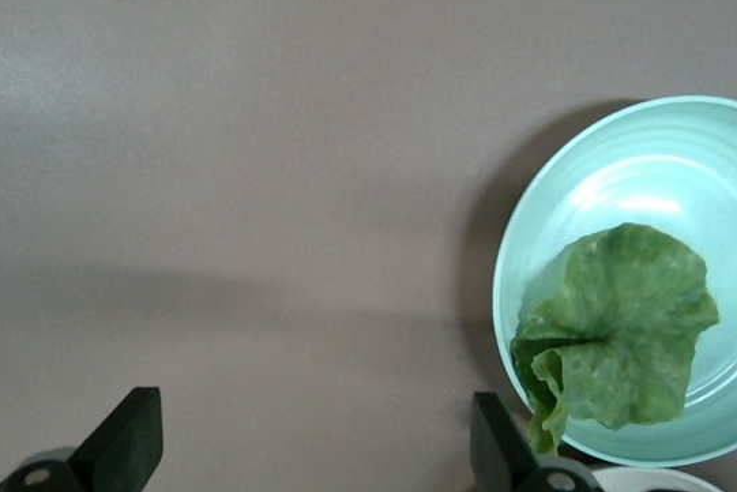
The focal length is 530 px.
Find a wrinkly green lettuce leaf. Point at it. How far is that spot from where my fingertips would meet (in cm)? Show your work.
Where the fingertips would meet: pixel (317, 416), depth ≈ 16.4 cm
Wrinkly green lettuce leaf: pixel (613, 316), depth ≈ 28.4 cm
Forward = object depth − fingertip depth = 28.4 − 16.4 = 12.0 cm
Right of the fingertips ≈ 15.3 cm
Down from the fingertips ≈ -0.8 cm
Distance = √(forward² + right² + down²) = √(12.0² + 15.3² + (-0.8)²) = 19.5 cm
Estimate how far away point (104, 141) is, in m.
0.265
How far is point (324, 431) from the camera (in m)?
0.293
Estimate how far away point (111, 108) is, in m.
0.264
